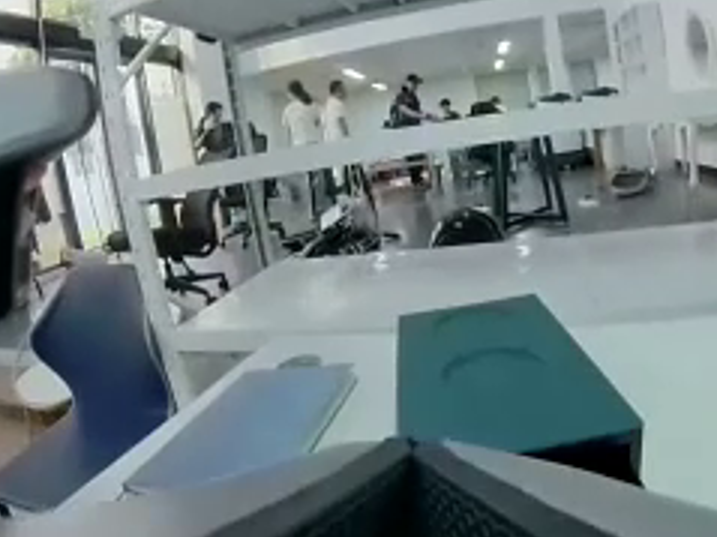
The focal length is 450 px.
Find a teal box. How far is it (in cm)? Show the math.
Location: (517, 379)
Endpoints: (397, 373), (604, 373)
Apparent size = 604 − 397 = 207 px
Actual size ≈ 15.4 cm
Distance from the camera = focal length × actual size / apparent size = 450 × 15.4 / 207 = 33.5 cm
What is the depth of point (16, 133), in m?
0.11
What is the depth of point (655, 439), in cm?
30.4
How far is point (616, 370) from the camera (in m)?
0.41
